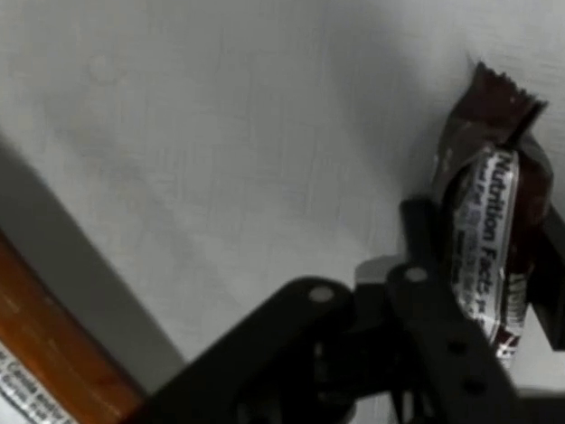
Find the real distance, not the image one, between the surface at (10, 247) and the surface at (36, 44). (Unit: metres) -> roughly 0.052 m
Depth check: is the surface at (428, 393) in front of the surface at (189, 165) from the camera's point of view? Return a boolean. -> true
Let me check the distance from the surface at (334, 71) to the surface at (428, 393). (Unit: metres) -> roughly 0.092 m
